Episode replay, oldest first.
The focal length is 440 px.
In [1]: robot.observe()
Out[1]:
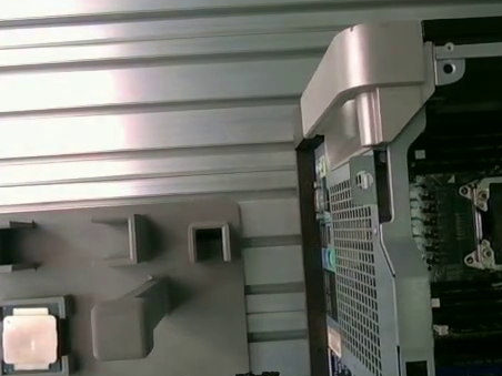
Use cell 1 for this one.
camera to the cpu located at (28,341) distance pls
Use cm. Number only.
33.1
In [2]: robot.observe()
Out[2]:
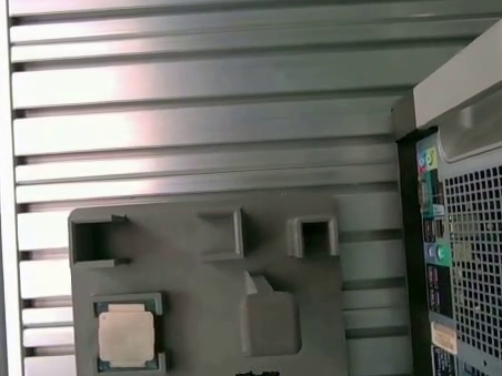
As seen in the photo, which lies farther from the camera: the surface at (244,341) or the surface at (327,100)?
surface at (327,100)
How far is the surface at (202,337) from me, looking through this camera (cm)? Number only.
34.5
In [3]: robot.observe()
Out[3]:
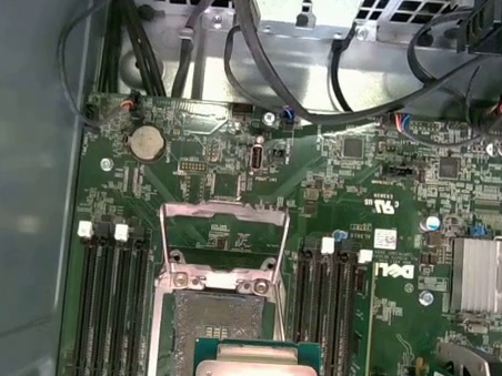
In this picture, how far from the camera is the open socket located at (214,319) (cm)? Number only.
24.7
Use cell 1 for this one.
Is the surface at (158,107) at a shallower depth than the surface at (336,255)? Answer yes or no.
no
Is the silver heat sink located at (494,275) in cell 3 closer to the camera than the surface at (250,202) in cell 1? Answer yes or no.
yes
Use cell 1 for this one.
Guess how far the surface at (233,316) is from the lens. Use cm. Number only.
35.7
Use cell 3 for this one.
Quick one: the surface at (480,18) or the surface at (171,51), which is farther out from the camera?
surface at (171,51)
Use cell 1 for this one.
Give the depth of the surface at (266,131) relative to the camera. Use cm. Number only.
37.9
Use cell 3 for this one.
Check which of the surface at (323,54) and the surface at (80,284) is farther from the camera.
surface at (323,54)
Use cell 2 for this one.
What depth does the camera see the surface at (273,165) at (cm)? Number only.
36.8
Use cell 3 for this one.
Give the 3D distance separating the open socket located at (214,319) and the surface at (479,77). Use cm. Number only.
21.9
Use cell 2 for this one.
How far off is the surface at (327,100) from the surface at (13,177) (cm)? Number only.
27.0
